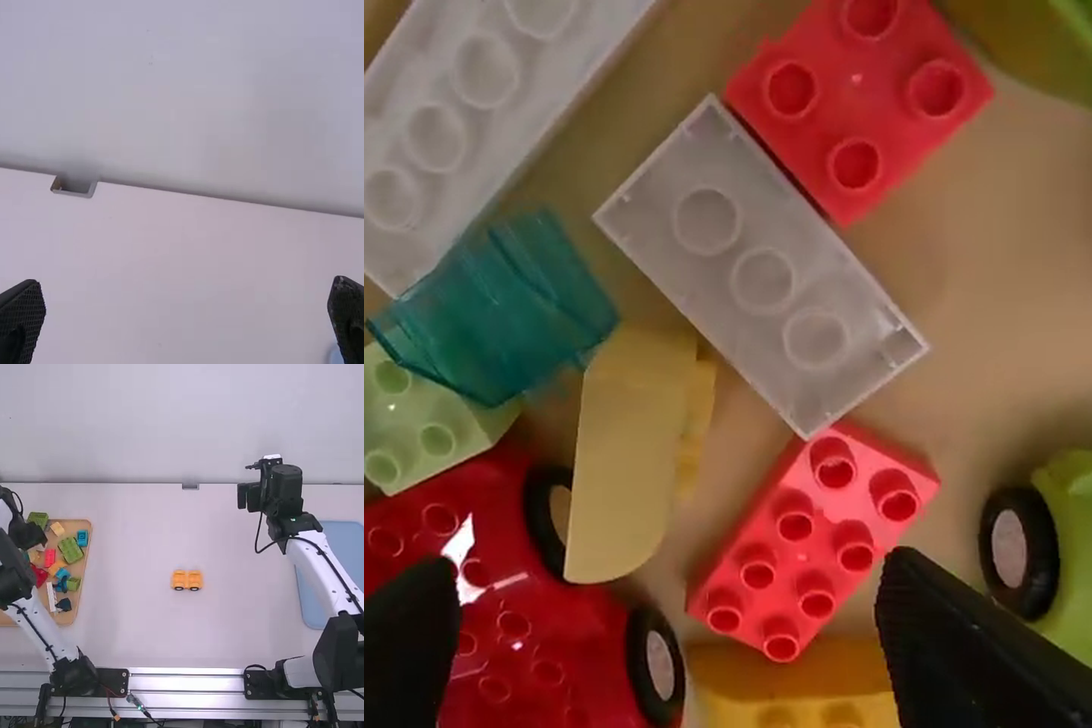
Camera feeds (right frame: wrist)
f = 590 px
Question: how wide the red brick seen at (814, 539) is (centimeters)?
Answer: approximately 3.2 cm

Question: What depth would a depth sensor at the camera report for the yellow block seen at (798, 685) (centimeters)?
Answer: approximately 15.0 cm

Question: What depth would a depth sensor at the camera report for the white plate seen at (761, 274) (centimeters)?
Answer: approximately 11.7 cm

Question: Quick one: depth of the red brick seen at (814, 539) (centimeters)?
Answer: approximately 13.9 cm

